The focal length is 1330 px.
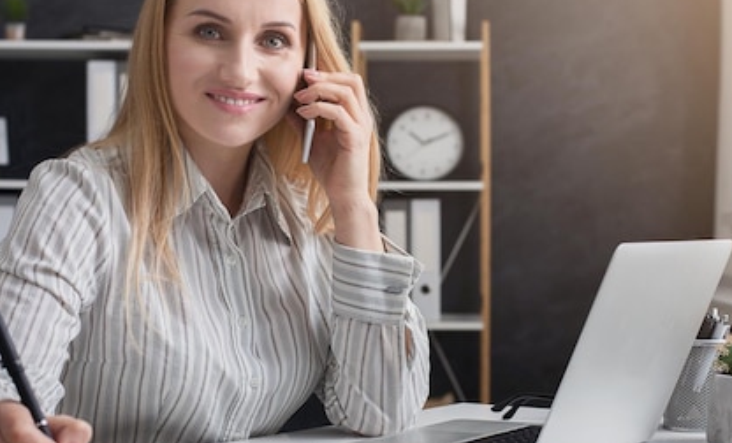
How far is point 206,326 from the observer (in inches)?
70.2

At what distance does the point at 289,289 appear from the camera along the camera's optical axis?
189cm

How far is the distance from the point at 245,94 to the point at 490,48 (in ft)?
8.31

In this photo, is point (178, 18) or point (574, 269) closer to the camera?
point (178, 18)

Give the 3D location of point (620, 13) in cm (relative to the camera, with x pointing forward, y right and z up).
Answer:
(428, 82, 67)

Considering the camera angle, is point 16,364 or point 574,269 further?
point 574,269

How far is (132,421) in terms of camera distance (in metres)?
1.77

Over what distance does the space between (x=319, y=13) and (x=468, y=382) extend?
2565mm

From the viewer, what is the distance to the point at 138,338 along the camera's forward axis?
5.69 ft

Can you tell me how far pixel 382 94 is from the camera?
429 centimetres

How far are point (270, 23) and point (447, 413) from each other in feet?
2.10

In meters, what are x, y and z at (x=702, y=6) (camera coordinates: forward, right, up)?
(4.28, 1.09, 0.69)

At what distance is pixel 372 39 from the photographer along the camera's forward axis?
4297 millimetres

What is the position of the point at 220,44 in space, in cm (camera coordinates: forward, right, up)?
(184, -20, 24)

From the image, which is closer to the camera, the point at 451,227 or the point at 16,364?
the point at 16,364

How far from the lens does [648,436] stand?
5.54 feet

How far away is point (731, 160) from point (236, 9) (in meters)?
2.56

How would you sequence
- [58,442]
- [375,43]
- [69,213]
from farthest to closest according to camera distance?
[375,43] → [69,213] → [58,442]

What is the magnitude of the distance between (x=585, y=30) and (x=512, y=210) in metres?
0.62

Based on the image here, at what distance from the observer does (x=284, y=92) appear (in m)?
1.89

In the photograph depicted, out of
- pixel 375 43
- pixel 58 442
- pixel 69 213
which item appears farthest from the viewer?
pixel 375 43

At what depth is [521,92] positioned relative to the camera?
429cm

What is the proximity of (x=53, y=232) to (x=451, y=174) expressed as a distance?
271 centimetres
